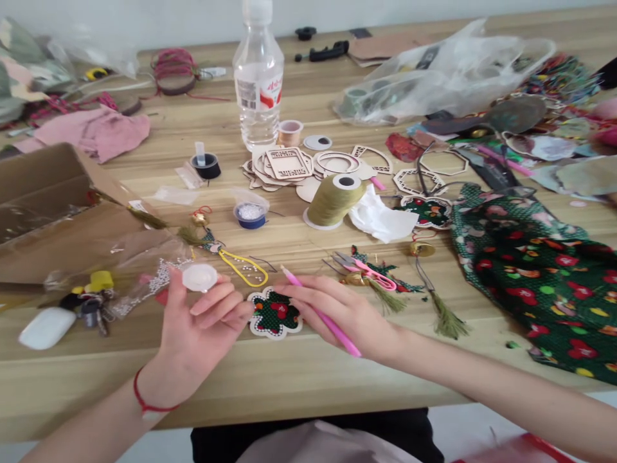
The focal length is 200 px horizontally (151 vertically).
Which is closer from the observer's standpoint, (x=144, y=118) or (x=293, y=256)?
(x=293, y=256)

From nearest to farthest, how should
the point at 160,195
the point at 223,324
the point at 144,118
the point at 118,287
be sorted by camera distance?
1. the point at 223,324
2. the point at 118,287
3. the point at 160,195
4. the point at 144,118

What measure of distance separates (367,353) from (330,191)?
0.214m

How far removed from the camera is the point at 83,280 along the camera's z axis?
21.8 cm

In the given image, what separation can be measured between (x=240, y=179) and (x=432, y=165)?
1.166 feet

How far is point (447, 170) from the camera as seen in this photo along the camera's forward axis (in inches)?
17.31

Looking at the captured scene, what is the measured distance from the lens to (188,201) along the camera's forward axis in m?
0.318

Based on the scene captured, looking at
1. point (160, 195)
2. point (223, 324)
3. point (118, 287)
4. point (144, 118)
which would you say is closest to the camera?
point (223, 324)

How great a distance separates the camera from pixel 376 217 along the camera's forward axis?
34.7cm

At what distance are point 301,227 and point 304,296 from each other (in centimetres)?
16.8

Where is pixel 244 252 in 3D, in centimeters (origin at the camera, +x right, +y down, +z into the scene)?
(-9.7, 4.2, 29.3)

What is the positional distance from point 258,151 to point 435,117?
408 millimetres

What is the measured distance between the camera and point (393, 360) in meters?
0.215

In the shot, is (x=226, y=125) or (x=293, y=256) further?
(x=226, y=125)

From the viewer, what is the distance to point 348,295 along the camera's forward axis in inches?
8.27

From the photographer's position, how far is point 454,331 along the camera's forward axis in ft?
0.980

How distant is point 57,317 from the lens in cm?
19.2

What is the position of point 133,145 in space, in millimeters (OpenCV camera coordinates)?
(-363, -244, 349)

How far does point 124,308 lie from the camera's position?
222 millimetres

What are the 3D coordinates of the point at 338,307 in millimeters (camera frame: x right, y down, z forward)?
(25, 89, 190)

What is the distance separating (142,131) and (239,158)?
9.11 inches

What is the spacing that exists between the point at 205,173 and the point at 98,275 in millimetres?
273

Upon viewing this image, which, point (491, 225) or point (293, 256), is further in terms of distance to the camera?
point (491, 225)
